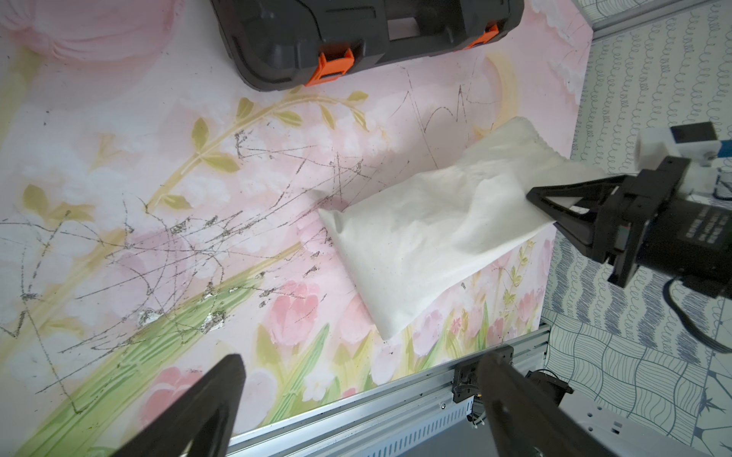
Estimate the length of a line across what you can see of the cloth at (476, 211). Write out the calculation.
Real span ≈ 28.4 cm
Edge pixels: (351, 276), (573, 162)
Apparent span = √((573 - 351)² + (276 - 162)²) = 250 px
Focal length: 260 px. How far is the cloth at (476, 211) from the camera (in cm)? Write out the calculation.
Depth = focal length × real span / apparent span = 260 × 28.4 / 250 = 29.5 cm
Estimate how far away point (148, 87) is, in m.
0.205
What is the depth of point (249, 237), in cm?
26.1
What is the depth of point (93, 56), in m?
0.187
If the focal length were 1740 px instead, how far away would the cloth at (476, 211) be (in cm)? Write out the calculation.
Depth = focal length × real span / apparent span = 1740 × 28.4 / 250 = 197.7 cm
